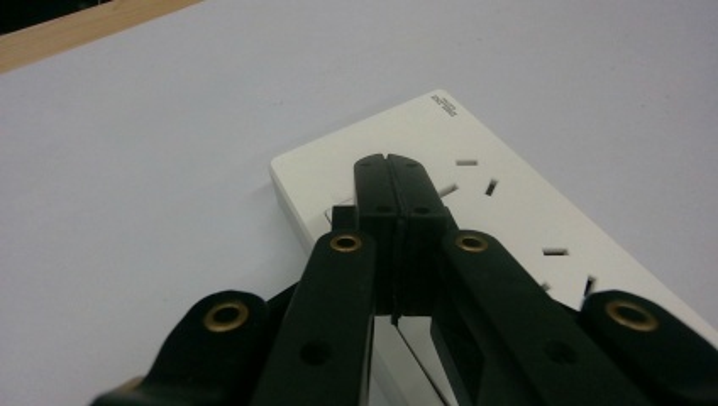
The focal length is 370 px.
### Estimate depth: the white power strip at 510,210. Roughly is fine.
Around 13 cm.

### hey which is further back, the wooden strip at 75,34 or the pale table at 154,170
The wooden strip.

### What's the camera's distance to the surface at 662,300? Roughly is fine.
Around 11 cm.

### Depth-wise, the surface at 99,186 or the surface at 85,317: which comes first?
The surface at 85,317.

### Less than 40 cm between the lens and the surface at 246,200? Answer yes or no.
Yes.

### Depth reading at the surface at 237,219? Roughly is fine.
Around 16 cm.

